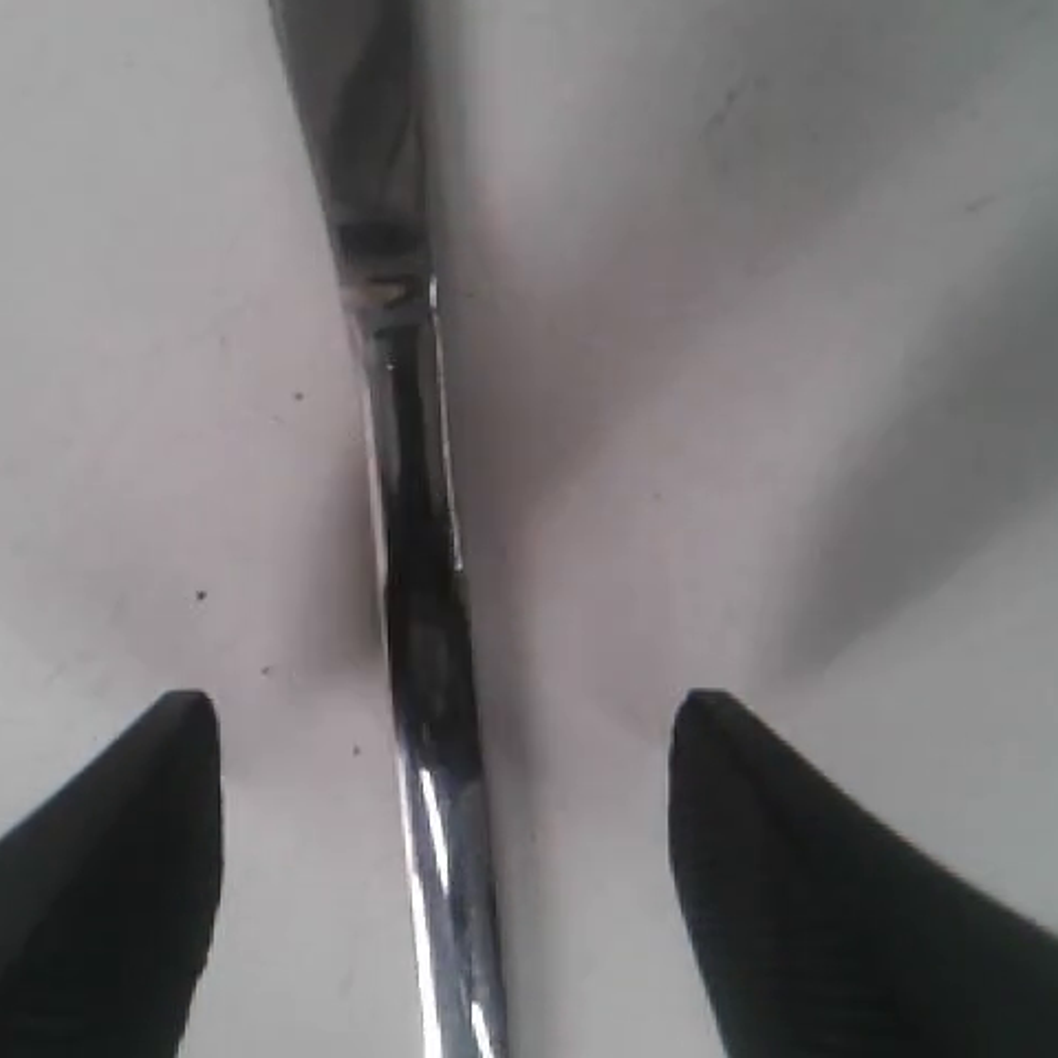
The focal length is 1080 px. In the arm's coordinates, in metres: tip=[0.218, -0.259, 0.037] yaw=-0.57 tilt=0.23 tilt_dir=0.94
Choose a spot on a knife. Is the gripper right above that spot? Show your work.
Knife: pixel (351, 54)
Spot straight below the gripper: (445, 733)
Gap right in the image ≈ -0.011 m
Gap up in the image ≈ 0.078 m
Image right, in the arm's axes = (cos(yaw), sin(yaw)) = (cos(-0.57), sin(-0.57)) = (0.842, -0.540)
Image up, in the arm's axes = (-sin(yaw), cos(yaw)) = (0.540, 0.842)
Move = gap right × image right + gap up × image up = -0.011 × (0.842, -0.540) + 0.078 × (0.540, 0.842) = (0.033, 0.072) m
Target = tip + move = (0.218, -0.259) + (0.033, 0.072) = (0.251, -0.187) m
Distance to move = √(0.033² + 0.072²) = 0.079 m
Lined up (within 0.02 m)? 0.079 ≥ 0.02, so no
